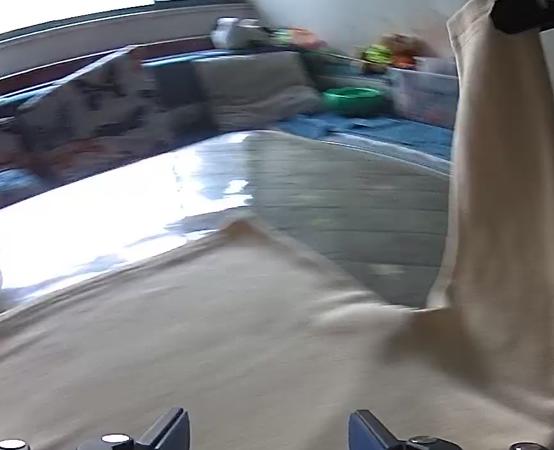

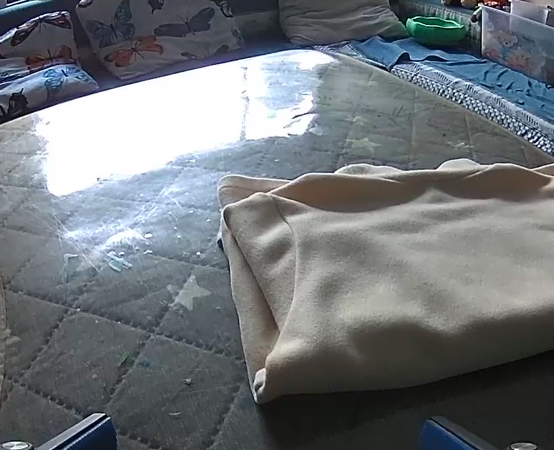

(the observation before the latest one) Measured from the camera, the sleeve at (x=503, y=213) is 22.0 cm away.
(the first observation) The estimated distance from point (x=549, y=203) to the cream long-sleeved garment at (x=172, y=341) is 22.6 cm.
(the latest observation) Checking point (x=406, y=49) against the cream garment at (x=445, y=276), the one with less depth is the cream garment at (x=445, y=276).
